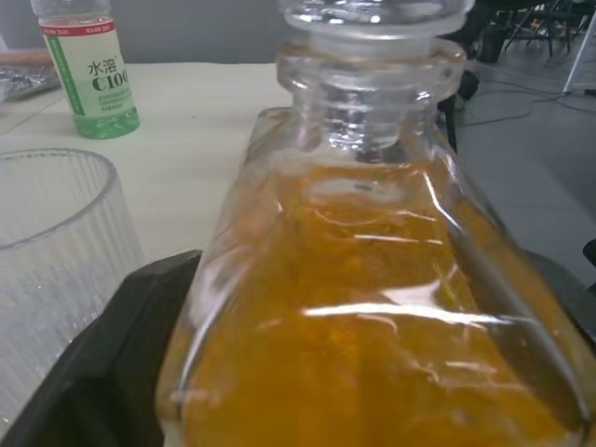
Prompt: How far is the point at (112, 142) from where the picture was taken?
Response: 36.2 cm

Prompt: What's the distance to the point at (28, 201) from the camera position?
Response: 14.4 cm

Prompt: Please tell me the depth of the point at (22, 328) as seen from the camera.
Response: 10.9 cm

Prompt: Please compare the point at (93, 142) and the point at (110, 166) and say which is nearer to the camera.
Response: The point at (110, 166)

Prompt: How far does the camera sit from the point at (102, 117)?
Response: 35.8 cm

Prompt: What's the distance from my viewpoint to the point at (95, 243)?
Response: 11.3 cm

